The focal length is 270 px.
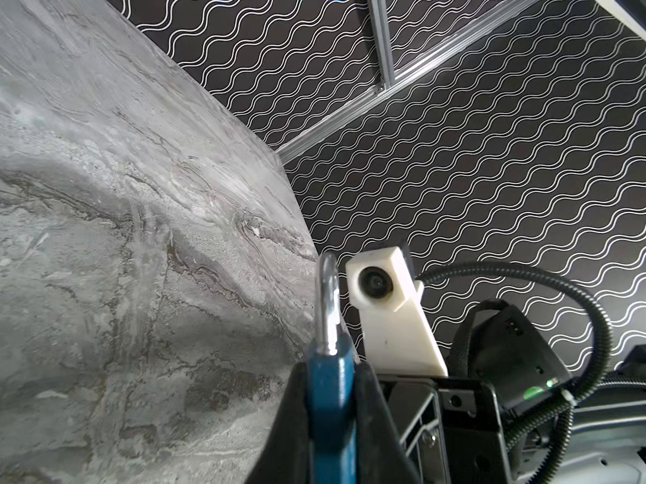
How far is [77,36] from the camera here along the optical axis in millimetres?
297

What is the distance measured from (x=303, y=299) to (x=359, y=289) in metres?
0.39

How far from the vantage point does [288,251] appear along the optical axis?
0.57m

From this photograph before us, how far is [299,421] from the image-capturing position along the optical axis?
6.4 cm

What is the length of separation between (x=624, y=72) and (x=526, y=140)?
9.70 inches

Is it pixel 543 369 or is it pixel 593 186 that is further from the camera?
pixel 593 186

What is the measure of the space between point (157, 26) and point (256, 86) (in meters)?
0.22

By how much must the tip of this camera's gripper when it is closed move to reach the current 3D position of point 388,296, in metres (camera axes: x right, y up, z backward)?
(0.034, 0.017, -0.059)

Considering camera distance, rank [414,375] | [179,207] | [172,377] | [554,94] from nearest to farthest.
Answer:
[414,375]
[172,377]
[179,207]
[554,94]

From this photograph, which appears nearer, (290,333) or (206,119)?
(290,333)

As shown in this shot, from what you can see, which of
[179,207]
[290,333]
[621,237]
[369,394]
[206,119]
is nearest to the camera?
[369,394]

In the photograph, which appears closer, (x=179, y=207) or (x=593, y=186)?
(x=179, y=207)

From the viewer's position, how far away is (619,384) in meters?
0.26

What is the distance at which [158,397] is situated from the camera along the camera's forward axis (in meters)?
0.22

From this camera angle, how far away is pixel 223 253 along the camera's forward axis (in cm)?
36.9

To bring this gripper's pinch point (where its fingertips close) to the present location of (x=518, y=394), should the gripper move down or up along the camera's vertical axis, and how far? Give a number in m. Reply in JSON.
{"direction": "down", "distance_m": 0.054}

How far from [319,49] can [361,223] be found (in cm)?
42.0

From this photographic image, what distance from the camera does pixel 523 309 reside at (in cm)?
59.2

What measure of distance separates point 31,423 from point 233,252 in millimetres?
248

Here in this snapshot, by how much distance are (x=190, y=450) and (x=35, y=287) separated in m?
0.15

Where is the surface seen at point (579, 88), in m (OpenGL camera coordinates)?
(0.624, 0.348, -0.605)

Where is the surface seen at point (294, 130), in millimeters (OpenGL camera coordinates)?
(-86, 320, -814)

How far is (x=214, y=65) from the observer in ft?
1.83

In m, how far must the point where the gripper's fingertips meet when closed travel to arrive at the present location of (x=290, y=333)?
0.35

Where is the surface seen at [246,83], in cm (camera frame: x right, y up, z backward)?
(-17.5, 34.6, -62.1)

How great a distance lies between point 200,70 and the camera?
553 millimetres

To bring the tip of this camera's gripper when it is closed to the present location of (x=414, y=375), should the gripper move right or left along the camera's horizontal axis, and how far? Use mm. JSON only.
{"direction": "right", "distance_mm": 55}
